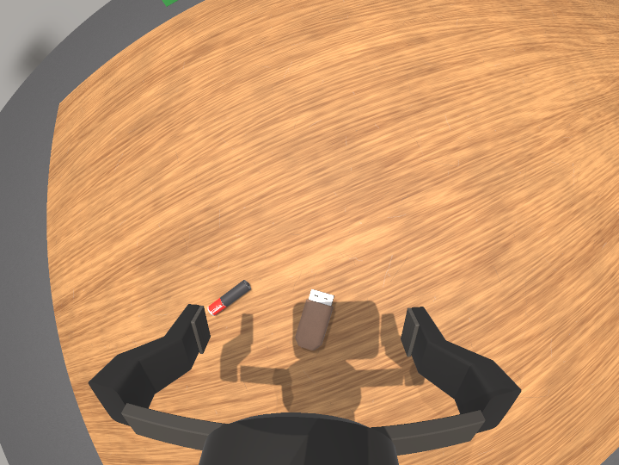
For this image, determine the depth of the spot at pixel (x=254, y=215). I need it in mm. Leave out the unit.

262

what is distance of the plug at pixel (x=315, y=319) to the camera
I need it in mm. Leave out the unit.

221

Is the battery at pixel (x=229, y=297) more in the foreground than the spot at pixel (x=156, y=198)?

yes

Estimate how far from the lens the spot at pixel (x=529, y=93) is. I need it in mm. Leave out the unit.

244

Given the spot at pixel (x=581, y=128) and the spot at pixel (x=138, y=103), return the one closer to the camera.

spot at pixel (x=581, y=128)

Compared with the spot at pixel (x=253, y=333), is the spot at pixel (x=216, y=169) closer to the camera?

no

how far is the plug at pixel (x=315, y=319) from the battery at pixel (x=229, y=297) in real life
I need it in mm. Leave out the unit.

77

